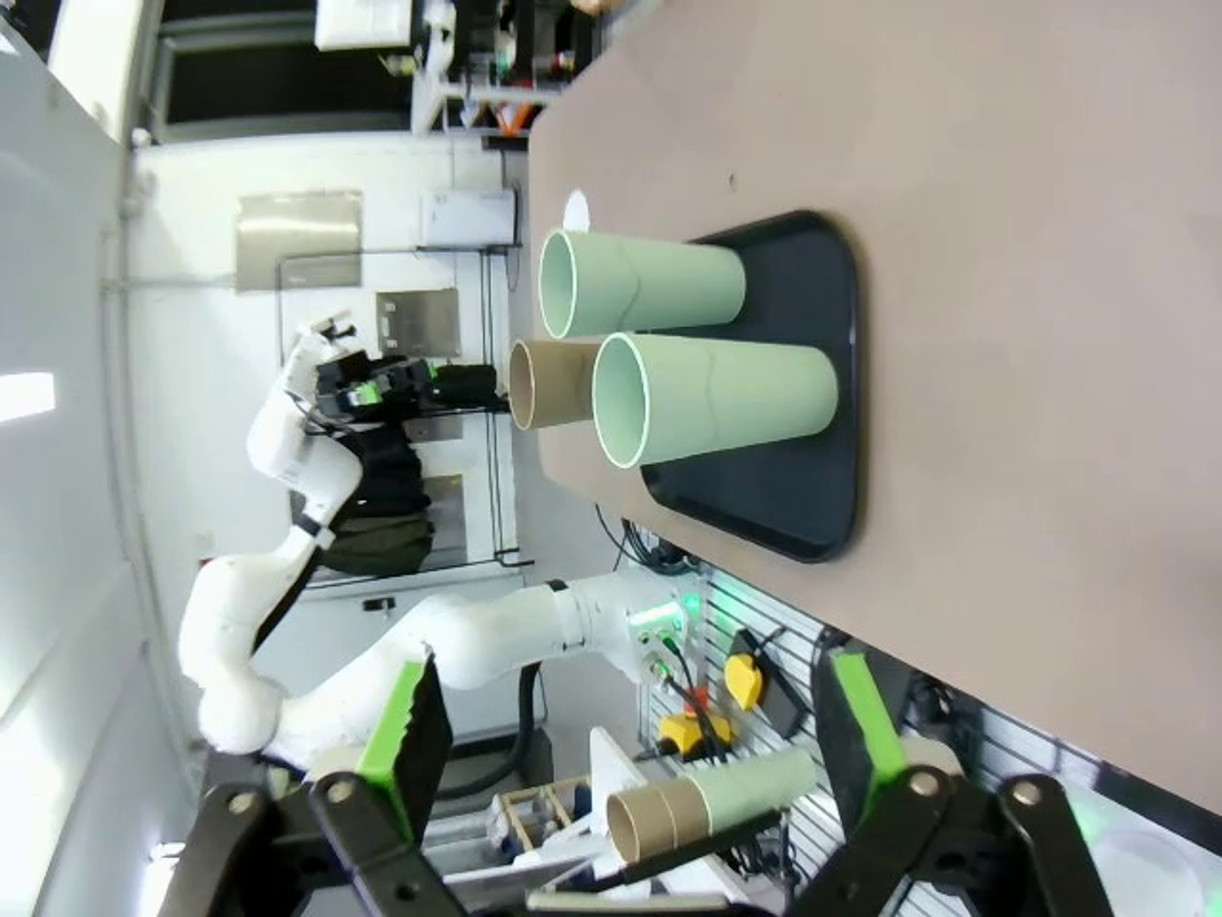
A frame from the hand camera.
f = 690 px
To move the tray seen at <778, 495> onto the spot where the pale green cup seen at <673, 396> is, which way and how far in camera left/right, up/down and forward/back? I need it in mm. A rough figure will do. -> 99 mm left; 63 mm up; 149 mm back
Looking at the gripper camera image, is the pale green cup wider than 200 mm? -> No
